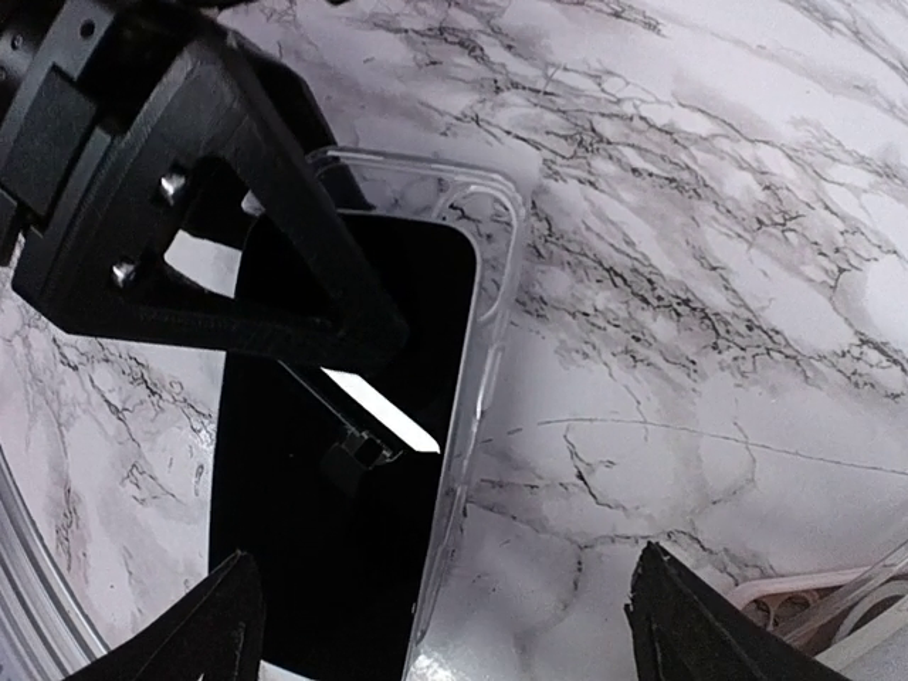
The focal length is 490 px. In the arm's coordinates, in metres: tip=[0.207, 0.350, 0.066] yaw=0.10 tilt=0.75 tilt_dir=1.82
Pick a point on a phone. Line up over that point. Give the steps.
Phone: at (329, 457)
Spot straight below the gripper: (470, 547)
Error right in the image: about -0.036 m
Error up in the image: about 0.029 m
Image right, in the arm's axes = (cos(yaw), sin(yaw)) = (cos(0.10), sin(0.10)) = (0.995, 0.100)
Image up, in the arm's axes = (-sin(yaw), cos(yaw)) = (-0.100, 0.995)
Move = error right * image right + error up * image up = -0.036 * (0.995, 0.100) + 0.029 * (-0.100, 0.995) = (-0.039, 0.025) m
Goal = tip + move = (0.207, 0.350) + (-0.039, 0.025) = (0.168, 0.375) m
Length of the move = sqrt((-0.039)^2 + 0.025^2) = 0.046 m
Lined up already (within 0.02 m)? 0.046 >= 0.02, so no
